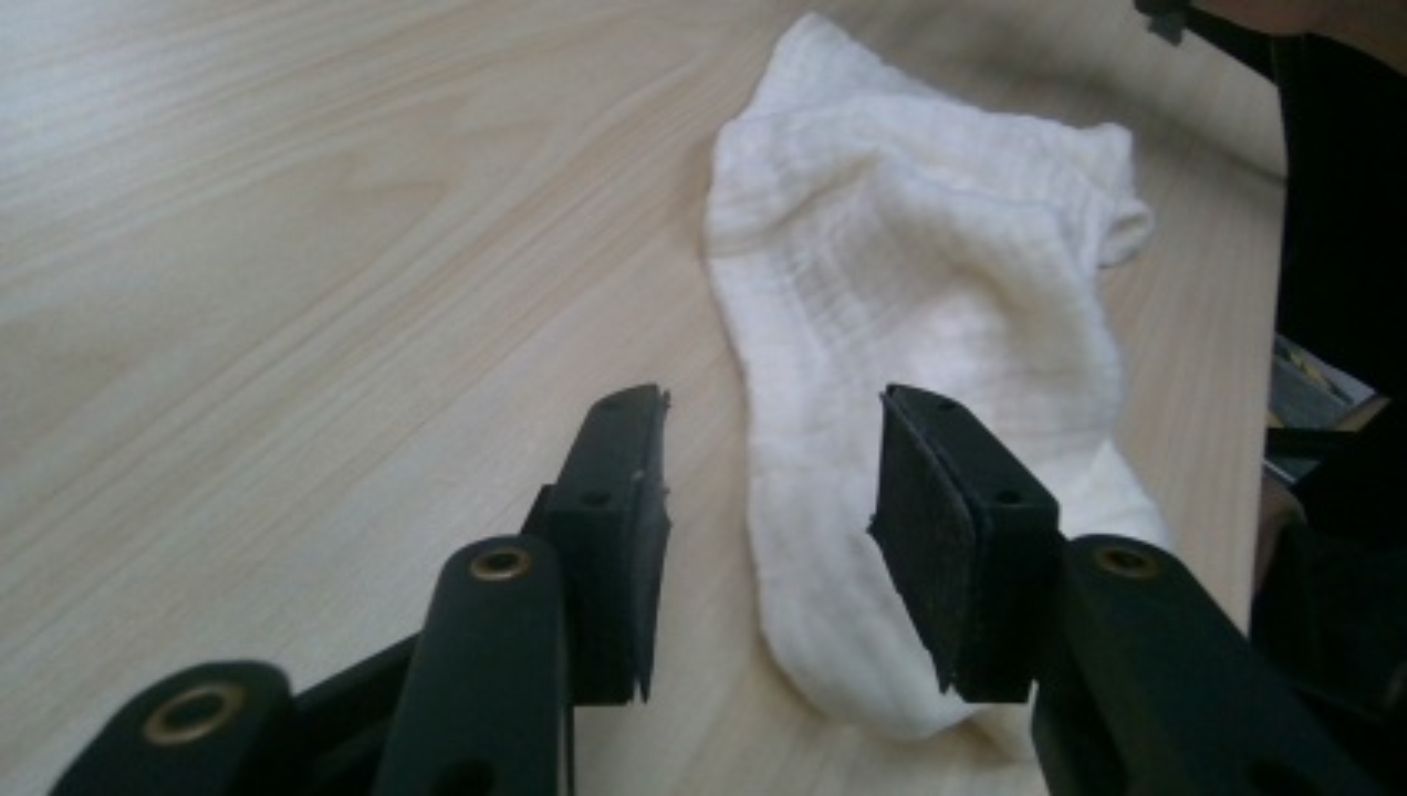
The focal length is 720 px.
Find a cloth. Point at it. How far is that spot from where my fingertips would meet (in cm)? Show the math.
Where the fingertips would meet: pixel (765, 446), depth ≈ 11.4 cm
Cloth: pixel (920, 220), depth ≈ 18.1 cm
Forward = object depth − fingertip depth = 18.1 − 11.4 = 6.7 cm
Right of the fingertips ≈ 4.5 cm
Down from the fingertips ≈ -5.2 cm
Total distance = √(forward² + right² + down²) = √(6.7² + 4.5² + (-5.2)²) = 9.6 cm
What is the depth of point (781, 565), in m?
0.154
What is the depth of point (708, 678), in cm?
14.4
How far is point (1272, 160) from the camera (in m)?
0.362
